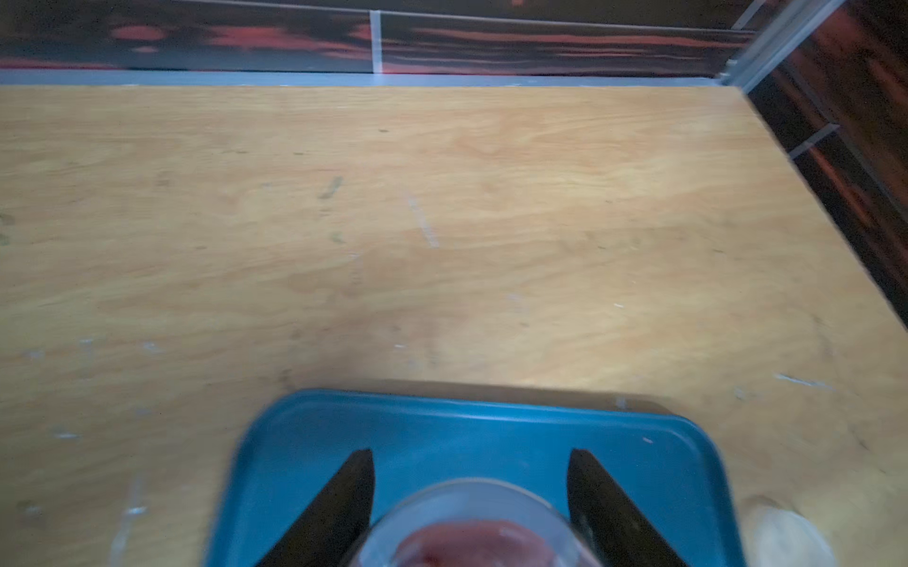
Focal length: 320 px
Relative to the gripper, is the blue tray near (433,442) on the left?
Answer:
yes
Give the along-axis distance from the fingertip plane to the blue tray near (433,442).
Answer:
approximately 7.1 cm
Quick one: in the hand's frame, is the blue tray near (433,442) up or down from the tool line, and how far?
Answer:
down: 7.9 cm
